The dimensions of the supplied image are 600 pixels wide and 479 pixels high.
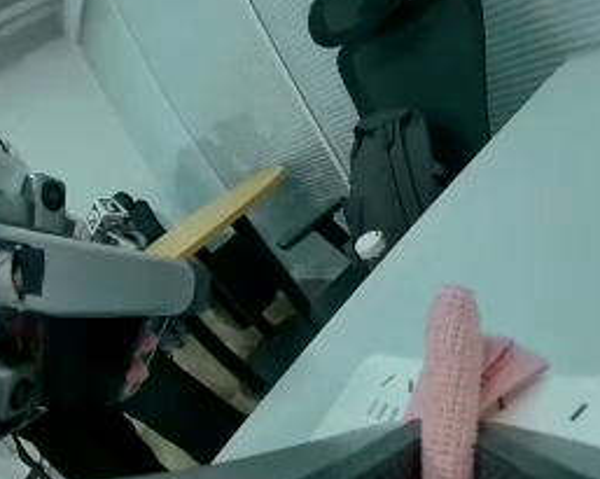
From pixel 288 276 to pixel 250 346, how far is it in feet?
2.615

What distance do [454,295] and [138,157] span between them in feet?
13.417

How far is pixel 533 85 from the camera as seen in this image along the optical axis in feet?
2.410

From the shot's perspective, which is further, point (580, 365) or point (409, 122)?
point (409, 122)

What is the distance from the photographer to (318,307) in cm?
107.7

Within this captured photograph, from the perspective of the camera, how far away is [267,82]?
1583 mm

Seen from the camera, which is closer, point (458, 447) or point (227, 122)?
point (458, 447)

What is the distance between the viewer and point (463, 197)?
1.050 feet

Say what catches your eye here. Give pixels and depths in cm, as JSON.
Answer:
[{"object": "pink cloth", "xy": [447, 433], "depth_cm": 8.1}]

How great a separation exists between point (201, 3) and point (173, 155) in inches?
59.67

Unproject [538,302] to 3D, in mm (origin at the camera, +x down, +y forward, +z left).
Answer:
(35, 158, -126)

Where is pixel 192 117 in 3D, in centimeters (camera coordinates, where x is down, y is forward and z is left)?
(-75.9, 234.6, 71.3)

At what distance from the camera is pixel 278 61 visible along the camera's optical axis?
143.9 centimetres

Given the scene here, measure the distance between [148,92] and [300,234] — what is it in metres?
2.238

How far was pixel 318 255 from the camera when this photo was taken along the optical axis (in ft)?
7.349

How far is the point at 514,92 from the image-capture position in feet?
2.581

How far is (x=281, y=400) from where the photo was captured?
23.9 centimetres

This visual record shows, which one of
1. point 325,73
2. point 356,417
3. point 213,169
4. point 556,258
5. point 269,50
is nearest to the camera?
point 356,417
